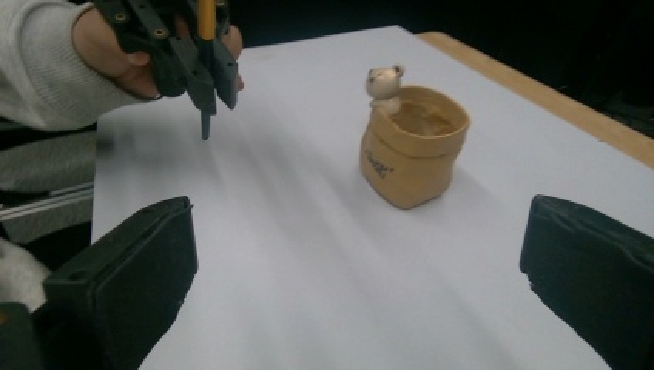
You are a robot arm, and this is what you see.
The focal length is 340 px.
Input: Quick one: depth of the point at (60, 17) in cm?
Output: 24.6
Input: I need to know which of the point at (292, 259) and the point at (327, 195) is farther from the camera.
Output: point at (327, 195)
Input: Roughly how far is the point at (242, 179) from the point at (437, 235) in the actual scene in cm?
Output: 17.8
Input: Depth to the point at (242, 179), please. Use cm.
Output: 31.1
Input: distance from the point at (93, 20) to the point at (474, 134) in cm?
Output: 36.1
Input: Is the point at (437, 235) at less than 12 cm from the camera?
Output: no
